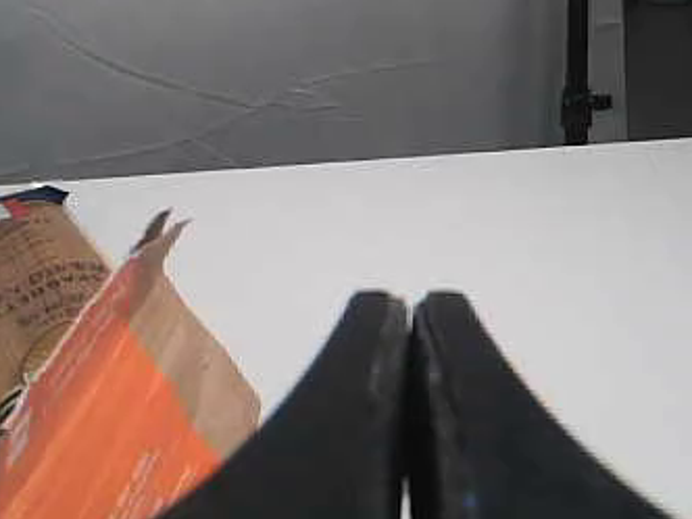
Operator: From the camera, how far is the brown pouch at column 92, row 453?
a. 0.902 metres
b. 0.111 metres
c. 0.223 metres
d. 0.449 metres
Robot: c.
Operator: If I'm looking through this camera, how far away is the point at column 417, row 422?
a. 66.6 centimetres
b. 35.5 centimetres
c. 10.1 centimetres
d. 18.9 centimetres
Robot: c.
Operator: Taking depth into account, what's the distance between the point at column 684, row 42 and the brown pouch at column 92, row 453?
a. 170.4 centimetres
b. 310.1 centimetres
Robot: b.
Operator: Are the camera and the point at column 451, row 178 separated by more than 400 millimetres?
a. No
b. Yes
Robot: b.
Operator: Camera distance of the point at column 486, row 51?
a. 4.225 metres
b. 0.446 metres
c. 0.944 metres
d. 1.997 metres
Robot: c.
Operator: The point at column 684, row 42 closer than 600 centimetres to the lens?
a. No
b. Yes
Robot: b.
